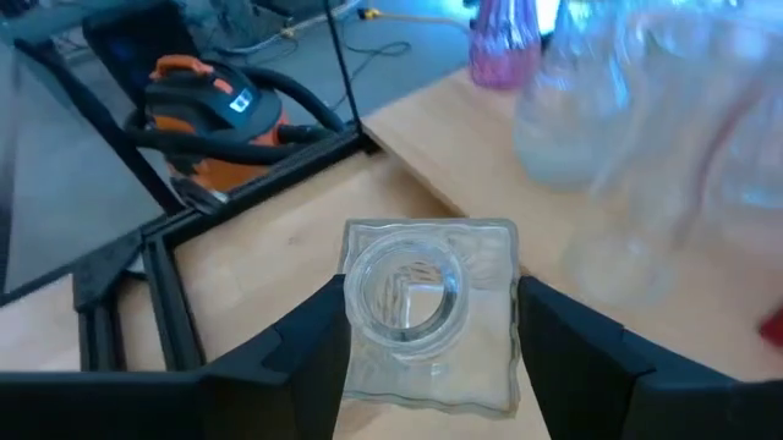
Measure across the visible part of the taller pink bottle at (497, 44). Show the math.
True span ≈ 6.4 cm
Edge pixels: (470, 44), (540, 44)
Apparent span = 540 - 470 = 70 px
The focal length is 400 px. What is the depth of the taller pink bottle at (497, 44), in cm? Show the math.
Distance = focal length * true span / apparent span = 400 * 6.4 / 70 = 36.6 cm
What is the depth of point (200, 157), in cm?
119.2
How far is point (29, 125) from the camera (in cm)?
251.0
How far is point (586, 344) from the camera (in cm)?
7.1
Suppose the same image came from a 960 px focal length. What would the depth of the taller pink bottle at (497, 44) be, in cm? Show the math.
Distance = focal length * true span / apparent span = 960 * 6.4 / 70 = 87.8 cm
